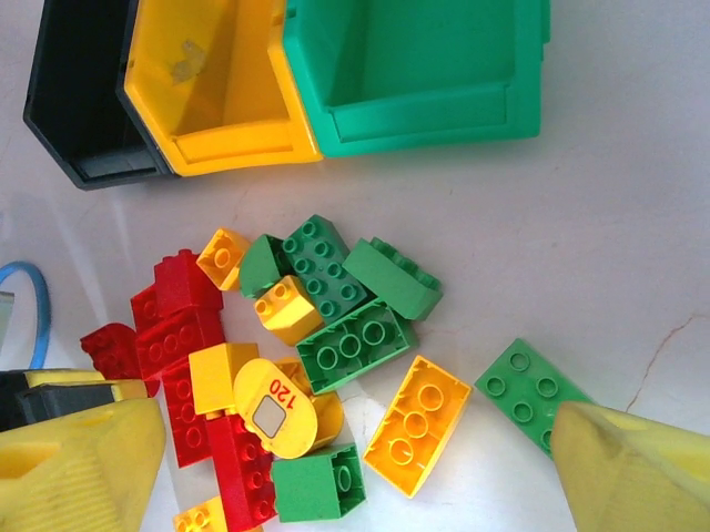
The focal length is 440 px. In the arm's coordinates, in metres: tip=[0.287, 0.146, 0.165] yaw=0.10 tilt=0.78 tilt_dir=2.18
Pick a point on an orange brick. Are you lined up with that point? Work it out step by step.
Orange brick: pixel (419, 423)
Going straight down, the gripper lands at: (476, 383)
Offset right in the image ≈ -0.029 m
Offset up in the image ≈ -0.021 m
Image right, in the arm's axes = (cos(yaw), sin(yaw)) = (cos(0.10), sin(0.10)) = (0.995, 0.100)
Image up, in the arm's axes = (-sin(yaw), cos(yaw)) = (-0.100, 0.995)
Move = offset right · image right + offset up · image up = -0.029 · (0.995, 0.100) + (-0.021) · (-0.100, 0.995) = (-0.027, -0.024) m
Goal = tip + move = (0.287, 0.146) + (-0.027, -0.024) = (0.260, 0.122) m
Distance to move = √((-0.027)² + (-0.024)²) = 0.036 m
Lined up (within 0.02 m)? 0.036 ≥ 0.02, so no
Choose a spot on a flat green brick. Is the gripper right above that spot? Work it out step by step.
Flat green brick: pixel (523, 388)
Going straight down, the gripper lands at: (476, 383)
Offset right in the image ≈ 0.022 m
Offset up in the image ≈ -0.002 m
Image right, in the arm's axes = (cos(yaw), sin(yaw)) = (cos(0.10), sin(0.10)) = (0.995, 0.100)
Image up, in the arm's axes = (-sin(yaw), cos(yaw)) = (-0.100, 0.995)
Move = offset right · image right + offset up · image up = 0.022 · (0.995, 0.100) + (-0.002) · (-0.100, 0.995) = (0.022, 0.000) m
Goal = tip + move = (0.287, 0.146) + (0.022, 0.000) = (0.309, 0.146) m
Distance to move = √(0.022² + 0.000²) = 0.022 m
Lined up (within 0.02 m)? 0.022 ≥ 0.02, so no
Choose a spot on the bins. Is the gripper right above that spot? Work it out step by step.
Bins: pixel (409, 116)
Going straight down, the gripper lands at: (476, 383)
Offset right in the image ≈ -0.023 m
Offset up in the image ≈ 0.135 m
Image right, in the arm's axes = (cos(yaw), sin(yaw)) = (cos(0.10), sin(0.10)) = (0.995, 0.100)
Image up, in the arm's axes = (-sin(yaw), cos(yaw)) = (-0.100, 0.995)
Move = offset right · image right + offset up · image up = -0.023 · (0.995, 0.100) + 0.135 · (-0.100, 0.995) = (-0.036, 0.132) m
Goal = tip + move = (0.287, 0.146) + (-0.036, 0.132) = (0.251, 0.278) m
Distance to move = √((-0.036)² + 0.132²) = 0.137 m
Lined up (within 0.02 m)? 0.137 ≥ 0.02, so no
